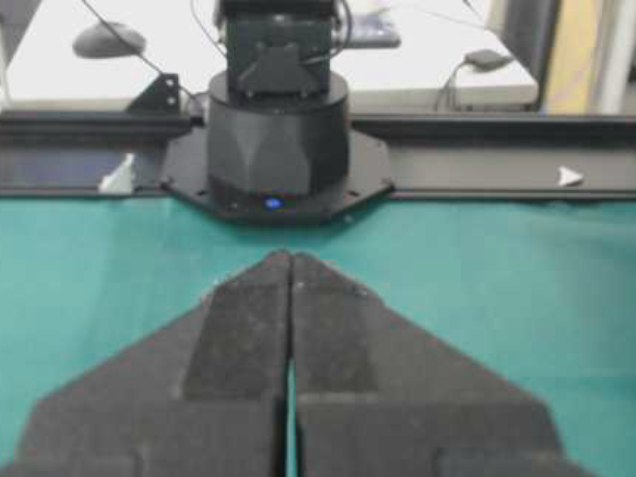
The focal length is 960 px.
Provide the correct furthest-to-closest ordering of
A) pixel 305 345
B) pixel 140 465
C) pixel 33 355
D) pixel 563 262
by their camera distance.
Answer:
pixel 563 262 → pixel 33 355 → pixel 305 345 → pixel 140 465

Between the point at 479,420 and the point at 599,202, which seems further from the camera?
the point at 599,202

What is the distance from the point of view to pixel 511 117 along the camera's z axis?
3.222 feet

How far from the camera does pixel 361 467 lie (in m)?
0.085

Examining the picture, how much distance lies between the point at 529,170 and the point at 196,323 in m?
0.820

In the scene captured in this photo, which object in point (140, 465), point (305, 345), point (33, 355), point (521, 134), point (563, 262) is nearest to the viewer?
point (140, 465)

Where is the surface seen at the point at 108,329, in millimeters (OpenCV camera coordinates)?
(-144, 62, 653)

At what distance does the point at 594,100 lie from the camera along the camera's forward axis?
206.5 cm

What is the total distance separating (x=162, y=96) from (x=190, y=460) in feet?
3.040

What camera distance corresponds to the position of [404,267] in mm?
740

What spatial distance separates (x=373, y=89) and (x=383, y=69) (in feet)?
0.225

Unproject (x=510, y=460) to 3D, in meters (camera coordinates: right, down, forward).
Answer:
(0.017, 0.019, 0.084)

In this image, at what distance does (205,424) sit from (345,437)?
0.013 meters

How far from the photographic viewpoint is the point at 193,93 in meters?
1.002

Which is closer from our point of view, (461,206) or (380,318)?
(380,318)

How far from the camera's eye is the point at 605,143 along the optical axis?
0.966 m

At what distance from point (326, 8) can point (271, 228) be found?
0.596ft

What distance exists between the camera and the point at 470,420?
9.1 cm

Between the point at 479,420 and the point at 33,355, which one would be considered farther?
the point at 33,355

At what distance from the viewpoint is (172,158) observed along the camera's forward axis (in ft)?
2.859

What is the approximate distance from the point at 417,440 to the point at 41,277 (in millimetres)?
657

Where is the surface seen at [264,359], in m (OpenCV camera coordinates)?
(-0.006, 0.014, 0.110)

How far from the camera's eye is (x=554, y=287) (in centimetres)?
72.1
